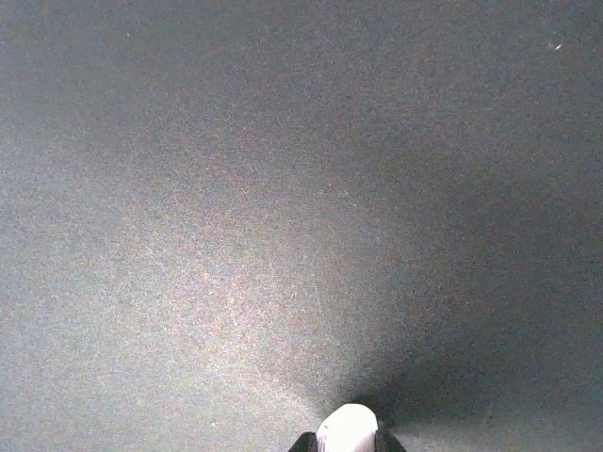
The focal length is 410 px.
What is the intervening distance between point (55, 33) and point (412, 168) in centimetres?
12.2

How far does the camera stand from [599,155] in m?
0.10

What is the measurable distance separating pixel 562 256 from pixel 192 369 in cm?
11.2

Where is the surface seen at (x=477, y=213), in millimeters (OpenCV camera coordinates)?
(46, -3, 104)

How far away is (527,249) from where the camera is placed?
10.1cm

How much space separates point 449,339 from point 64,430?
135mm

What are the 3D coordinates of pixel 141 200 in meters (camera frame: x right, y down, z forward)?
(-0.050, -0.008, 0.133)

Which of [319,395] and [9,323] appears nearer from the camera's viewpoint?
[319,395]

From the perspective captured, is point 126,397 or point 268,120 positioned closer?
point 268,120

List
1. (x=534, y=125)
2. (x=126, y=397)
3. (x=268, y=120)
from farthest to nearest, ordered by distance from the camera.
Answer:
(x=126, y=397)
(x=268, y=120)
(x=534, y=125)

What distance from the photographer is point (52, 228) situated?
14.3 centimetres

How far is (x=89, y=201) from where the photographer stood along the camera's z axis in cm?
13.8

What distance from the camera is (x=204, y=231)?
0.416 feet

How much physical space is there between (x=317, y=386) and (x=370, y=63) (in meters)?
0.09

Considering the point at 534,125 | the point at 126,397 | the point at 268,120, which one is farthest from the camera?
the point at 126,397

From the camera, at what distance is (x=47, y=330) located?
0.15 meters

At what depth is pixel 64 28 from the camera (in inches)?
5.38

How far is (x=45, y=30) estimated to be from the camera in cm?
13.9

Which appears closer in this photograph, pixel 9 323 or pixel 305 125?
pixel 305 125

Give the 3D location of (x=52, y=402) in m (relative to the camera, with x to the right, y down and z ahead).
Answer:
(-0.086, 0.061, 0.148)

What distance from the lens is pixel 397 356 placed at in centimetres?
11.2

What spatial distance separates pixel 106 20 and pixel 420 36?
9.7cm

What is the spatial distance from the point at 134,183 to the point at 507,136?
0.11 metres
